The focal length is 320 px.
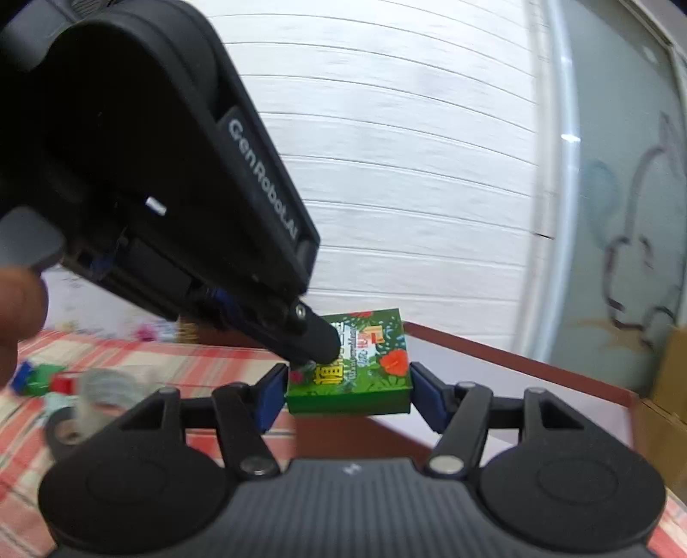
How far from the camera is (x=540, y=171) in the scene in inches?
21.79

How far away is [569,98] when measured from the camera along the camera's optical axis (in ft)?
1.661

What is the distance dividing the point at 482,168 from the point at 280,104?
1.303 feet

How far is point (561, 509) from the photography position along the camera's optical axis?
3.7 cm

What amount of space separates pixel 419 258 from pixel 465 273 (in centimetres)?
10.3

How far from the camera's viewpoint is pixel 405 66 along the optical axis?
487 millimetres

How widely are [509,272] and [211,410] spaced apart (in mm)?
650

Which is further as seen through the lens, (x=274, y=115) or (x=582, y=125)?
(x=582, y=125)

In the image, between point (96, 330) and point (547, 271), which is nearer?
point (96, 330)

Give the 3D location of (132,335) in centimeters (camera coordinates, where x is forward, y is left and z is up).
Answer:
(47.1, 39.2, -6.9)

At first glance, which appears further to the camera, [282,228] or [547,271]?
[547,271]

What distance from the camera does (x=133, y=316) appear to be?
49.9 cm

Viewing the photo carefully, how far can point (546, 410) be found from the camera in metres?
0.076

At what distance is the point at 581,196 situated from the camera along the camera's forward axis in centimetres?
56.9

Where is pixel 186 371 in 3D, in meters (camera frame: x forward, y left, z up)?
(0.394, 0.230, -0.104)

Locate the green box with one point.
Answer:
(350, 371)

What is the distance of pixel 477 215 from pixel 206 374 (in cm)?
54.5

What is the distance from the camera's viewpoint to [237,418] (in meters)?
0.074
